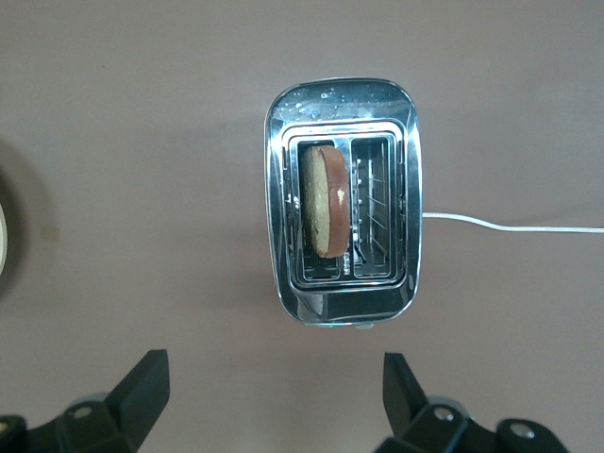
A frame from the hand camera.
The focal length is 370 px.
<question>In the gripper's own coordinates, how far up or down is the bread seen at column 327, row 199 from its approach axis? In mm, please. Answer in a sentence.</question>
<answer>The gripper's vertical error to the bread seen at column 327, row 199, expressed in its own frame, is 66 mm up.</answer>
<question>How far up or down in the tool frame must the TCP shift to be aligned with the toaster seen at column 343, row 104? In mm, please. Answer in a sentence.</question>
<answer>The gripper's vertical error to the toaster seen at column 343, row 104, expressed in its own frame, is 155 mm up.</answer>
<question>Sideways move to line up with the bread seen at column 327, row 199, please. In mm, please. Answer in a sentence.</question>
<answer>Taken left-right from the claw, the bread seen at column 327, row 199 is located 32 mm to the right.</answer>
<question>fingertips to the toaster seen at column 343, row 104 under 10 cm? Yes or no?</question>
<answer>No.</answer>
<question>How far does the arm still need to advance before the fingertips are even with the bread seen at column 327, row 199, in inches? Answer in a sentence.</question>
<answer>The approach depth from the fingertips to the bread seen at column 327, row 199 is about 6.5 in.</answer>
